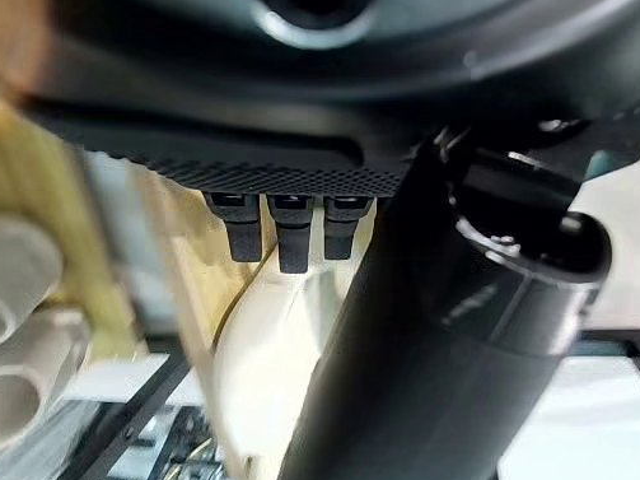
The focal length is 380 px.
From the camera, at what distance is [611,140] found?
0.058m

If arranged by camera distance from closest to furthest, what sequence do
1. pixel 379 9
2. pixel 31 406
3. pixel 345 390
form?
pixel 379 9, pixel 345 390, pixel 31 406

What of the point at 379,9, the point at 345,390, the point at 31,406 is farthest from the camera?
the point at 31,406

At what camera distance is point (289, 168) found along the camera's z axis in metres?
0.070

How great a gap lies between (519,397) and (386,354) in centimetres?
2.1

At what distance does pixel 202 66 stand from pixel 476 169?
0.038m

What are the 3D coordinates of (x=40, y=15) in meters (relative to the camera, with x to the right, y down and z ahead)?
(-0.031, -0.025, 0.044)

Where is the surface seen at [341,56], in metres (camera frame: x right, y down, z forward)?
(0.003, -0.022, 0.048)

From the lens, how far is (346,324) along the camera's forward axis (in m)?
0.067

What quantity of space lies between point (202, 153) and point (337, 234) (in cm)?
9.1

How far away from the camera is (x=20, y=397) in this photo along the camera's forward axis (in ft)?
1.267

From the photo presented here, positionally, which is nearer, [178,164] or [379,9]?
[379,9]

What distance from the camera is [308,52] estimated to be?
0.157 feet

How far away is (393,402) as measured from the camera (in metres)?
0.060

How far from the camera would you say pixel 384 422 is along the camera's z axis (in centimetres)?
6.2

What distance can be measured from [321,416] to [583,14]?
0.071 m

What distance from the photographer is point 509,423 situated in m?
0.058

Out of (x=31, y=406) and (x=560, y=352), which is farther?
(x=31, y=406)

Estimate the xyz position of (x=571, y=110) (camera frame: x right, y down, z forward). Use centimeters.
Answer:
(3.5, -1.8, 5.4)

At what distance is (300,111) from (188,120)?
16 millimetres

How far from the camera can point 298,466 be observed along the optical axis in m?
0.078

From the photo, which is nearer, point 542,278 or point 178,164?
point 542,278

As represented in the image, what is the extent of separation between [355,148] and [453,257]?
23 mm
